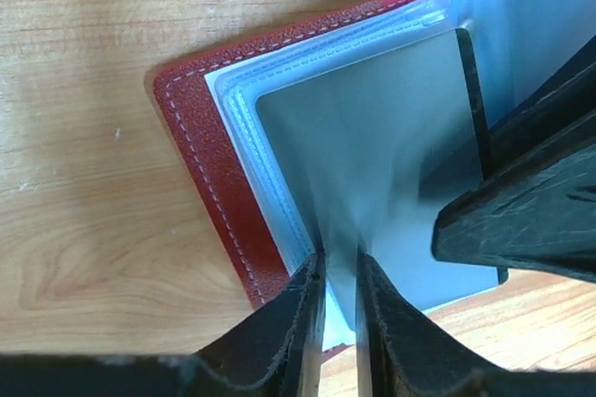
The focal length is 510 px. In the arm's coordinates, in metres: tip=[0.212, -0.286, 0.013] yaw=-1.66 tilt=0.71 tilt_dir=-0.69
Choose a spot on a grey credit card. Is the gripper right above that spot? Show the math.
Grey credit card: pixel (375, 125)
Where the gripper would land: (324, 252)
Gap right in the picture: about 0.009 m
Gap up in the picture: about 0.040 m
Picture right, in the arm's axes = (cos(yaw), sin(yaw)) = (cos(-1.66), sin(-1.66)) = (-0.089, -0.996)
Picture up, in the arm's axes = (-sin(yaw), cos(yaw)) = (0.996, -0.089)
Move = gap right * picture right + gap up * picture up = 0.009 * (-0.089, -0.996) + 0.040 * (0.996, -0.089) = (0.039, -0.013) m
Target = tip + move = (0.212, -0.286) + (0.039, -0.013) = (0.251, -0.299) m
Distance to move = sqrt(0.039^2 + (-0.013)^2) = 0.041 m
Lined up (within 0.02 m)? 0.041 >= 0.02, so no
